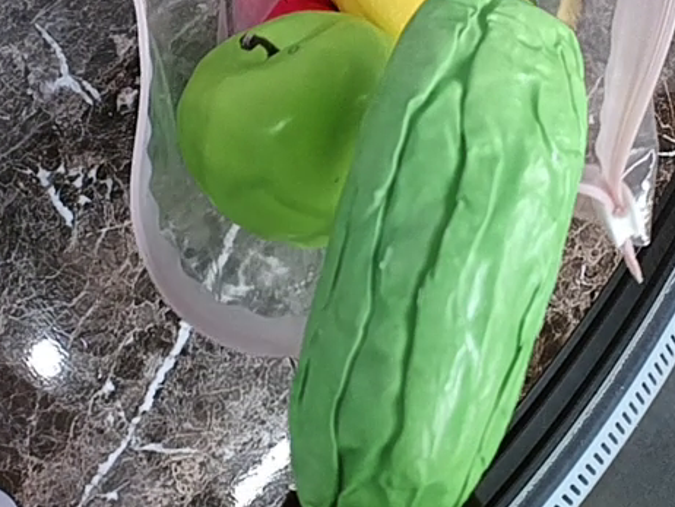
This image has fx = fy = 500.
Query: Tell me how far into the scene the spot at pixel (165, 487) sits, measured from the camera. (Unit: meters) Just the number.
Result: 0.274
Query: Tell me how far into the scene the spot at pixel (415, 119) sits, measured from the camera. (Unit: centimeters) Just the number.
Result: 7.3
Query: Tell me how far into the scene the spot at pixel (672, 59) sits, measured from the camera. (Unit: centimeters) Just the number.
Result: 38.7
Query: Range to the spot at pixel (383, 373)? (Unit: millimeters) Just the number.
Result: 70
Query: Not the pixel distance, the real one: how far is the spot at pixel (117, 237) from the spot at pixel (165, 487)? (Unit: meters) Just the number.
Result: 0.153
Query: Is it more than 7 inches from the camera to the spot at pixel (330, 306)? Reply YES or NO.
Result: NO
